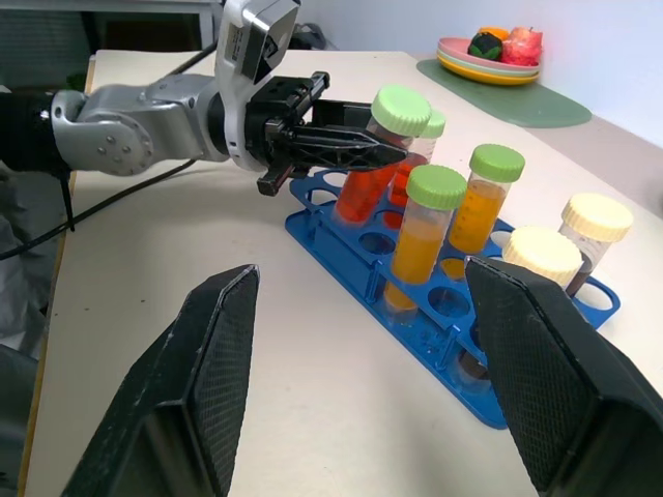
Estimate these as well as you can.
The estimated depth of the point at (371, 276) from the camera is 29.3 centimeters.
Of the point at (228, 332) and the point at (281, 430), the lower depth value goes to the point at (228, 332).
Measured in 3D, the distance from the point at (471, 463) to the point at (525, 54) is 73.7 centimeters.
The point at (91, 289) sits 29.5 centimeters from the camera.
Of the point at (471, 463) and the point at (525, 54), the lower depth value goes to the point at (471, 463).
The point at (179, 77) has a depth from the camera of 29.8 centimeters.
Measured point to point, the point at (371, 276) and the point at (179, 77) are 20.2 centimeters apart.
